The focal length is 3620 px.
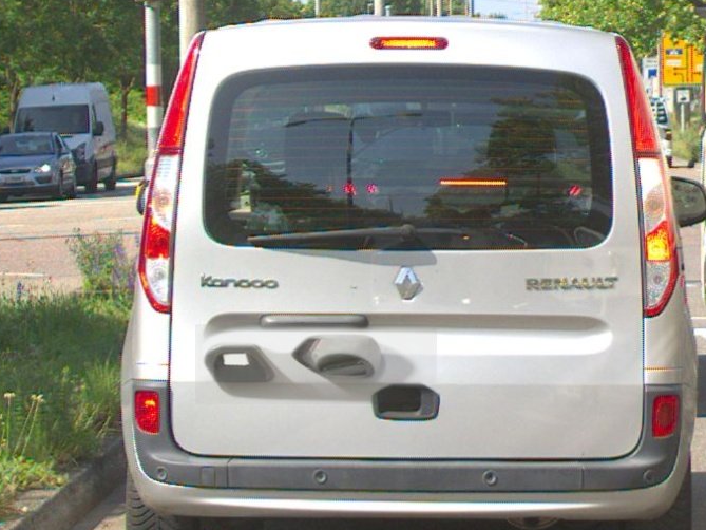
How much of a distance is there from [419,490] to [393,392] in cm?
30

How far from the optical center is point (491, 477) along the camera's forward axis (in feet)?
34.9

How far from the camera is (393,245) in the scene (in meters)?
10.6

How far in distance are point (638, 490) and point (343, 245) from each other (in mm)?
1129

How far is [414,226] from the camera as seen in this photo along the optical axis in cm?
1063

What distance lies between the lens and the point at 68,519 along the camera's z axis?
12309 millimetres

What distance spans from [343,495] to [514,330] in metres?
0.70

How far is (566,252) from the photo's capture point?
35.2ft

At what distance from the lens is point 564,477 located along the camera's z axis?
10663 millimetres

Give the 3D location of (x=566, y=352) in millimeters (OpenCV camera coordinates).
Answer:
(632, 256, 10740)

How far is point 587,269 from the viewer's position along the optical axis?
1072cm

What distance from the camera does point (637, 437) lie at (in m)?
10.7

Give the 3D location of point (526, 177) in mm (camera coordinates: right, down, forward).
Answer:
(597, -297, 12455)

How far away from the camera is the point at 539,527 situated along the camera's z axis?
10774mm

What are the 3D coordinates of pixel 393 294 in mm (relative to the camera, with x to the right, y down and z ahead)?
(120, 86, 10723)
